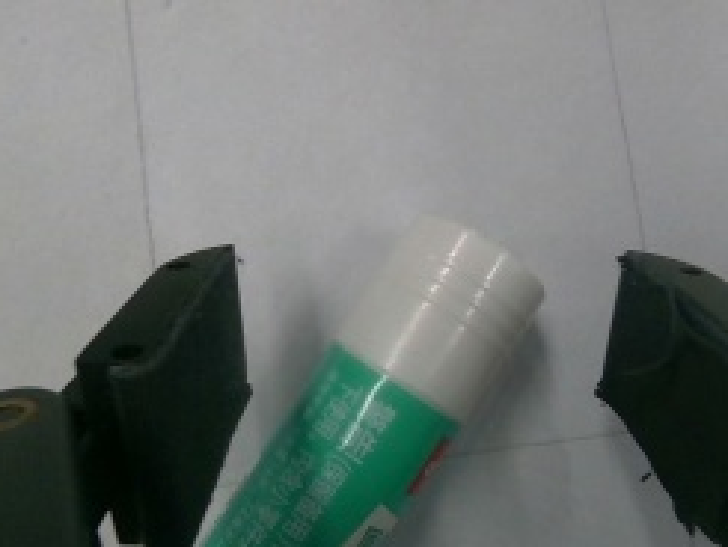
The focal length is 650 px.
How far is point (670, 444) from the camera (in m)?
0.089
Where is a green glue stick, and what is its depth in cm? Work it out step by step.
Pixel: (441, 316)
Endpoints: (269, 448), (390, 529)
Apparent size = sqrt((390 - 269)^2 + (529 - 448)^2) = 146 px
Real size ≈ 2.3 cm
Depth = focal length * real size / apparent size = 650 * 2.3 / 146 = 10.2 cm
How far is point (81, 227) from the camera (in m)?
0.128
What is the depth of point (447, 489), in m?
0.120
